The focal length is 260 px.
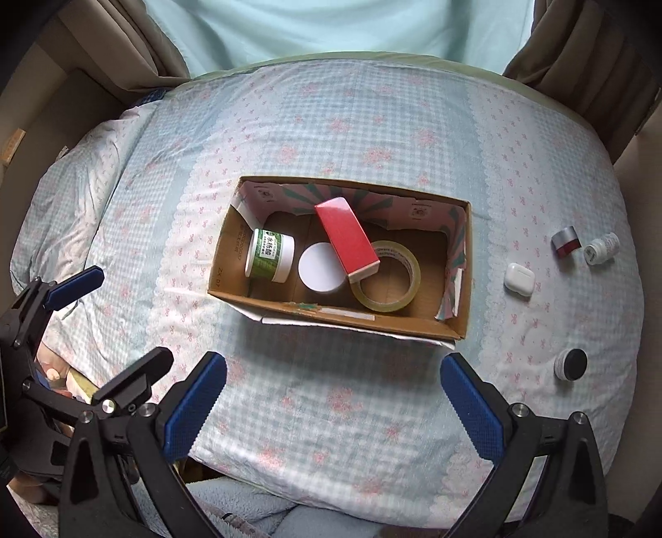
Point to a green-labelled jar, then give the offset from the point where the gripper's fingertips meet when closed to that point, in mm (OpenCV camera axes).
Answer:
(270, 255), offset (-80, -73, 195)

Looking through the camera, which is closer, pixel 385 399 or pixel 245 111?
pixel 385 399

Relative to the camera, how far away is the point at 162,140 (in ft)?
1.76

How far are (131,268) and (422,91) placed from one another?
2.561 ft

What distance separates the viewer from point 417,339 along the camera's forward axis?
25.8cm

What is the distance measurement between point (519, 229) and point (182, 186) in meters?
0.68

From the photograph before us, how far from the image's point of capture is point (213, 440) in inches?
13.91

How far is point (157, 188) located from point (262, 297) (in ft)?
1.41

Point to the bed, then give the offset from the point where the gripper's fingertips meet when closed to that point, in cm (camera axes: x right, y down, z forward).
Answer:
(331, 123), offset (0.0, -35.5, 30.7)

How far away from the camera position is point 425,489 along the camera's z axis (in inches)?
11.12

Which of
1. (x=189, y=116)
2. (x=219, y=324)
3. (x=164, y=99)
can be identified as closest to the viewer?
(x=219, y=324)

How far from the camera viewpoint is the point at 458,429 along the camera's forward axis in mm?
300

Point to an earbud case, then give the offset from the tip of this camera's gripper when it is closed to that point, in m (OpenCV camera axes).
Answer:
(519, 279), offset (0.290, -0.042, 0.185)

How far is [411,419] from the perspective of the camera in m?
0.32

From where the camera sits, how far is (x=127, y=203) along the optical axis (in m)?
0.52

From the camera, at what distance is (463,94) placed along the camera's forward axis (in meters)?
0.40

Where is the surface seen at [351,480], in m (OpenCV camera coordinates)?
(0.032, 0.308, 0.307)

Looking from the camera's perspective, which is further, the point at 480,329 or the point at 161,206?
the point at 161,206

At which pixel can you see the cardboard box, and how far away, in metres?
(463, 265), 0.270 metres

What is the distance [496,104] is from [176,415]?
0.71 meters

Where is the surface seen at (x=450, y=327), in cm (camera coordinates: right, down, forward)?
(14.4, 5.4, 28.0)
